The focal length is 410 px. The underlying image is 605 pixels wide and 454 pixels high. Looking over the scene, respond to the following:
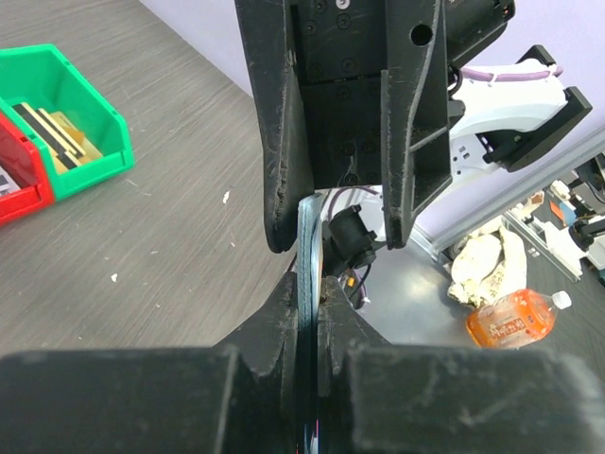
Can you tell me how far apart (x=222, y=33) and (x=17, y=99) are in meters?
0.426

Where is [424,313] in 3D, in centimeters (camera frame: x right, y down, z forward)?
(24.9, 17.6, 82.3)

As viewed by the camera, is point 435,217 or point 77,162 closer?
point 77,162

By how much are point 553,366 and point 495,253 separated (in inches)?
40.25

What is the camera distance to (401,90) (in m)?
0.140

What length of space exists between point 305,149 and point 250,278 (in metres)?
0.472

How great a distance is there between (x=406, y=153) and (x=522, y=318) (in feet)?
2.585

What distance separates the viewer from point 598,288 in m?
4.231

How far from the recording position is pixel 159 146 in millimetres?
657

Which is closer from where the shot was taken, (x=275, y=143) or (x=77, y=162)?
(x=275, y=143)

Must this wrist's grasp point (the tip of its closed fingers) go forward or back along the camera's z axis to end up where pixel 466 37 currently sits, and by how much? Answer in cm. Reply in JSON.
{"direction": "forward", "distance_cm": 8.8}

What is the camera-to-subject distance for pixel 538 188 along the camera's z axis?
807mm

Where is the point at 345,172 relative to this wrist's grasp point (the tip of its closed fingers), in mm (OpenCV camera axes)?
(19, -45, 47)

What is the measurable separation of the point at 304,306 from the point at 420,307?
0.771 meters

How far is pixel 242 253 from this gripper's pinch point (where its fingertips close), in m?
0.499

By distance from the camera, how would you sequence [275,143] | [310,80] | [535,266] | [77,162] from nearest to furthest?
[275,143], [310,80], [77,162], [535,266]

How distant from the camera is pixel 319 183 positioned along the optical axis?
0.200 meters

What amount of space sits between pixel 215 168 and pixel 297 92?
0.562 meters

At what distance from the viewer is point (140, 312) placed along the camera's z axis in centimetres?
50.1

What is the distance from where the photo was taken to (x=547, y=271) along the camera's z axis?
129.1 centimetres

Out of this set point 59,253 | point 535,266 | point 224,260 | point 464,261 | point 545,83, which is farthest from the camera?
point 535,266

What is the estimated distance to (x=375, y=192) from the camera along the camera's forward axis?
1.975 feet

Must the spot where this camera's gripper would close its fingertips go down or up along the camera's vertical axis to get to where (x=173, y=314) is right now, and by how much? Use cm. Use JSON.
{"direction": "down", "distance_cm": 9.3}

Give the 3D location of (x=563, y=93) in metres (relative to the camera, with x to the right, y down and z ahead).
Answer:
(0.271, -0.139, 0.414)

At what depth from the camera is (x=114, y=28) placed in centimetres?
74.6

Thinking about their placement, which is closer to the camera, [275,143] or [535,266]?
[275,143]

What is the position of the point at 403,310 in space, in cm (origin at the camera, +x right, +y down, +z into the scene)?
(19.6, 16.3, 78.9)
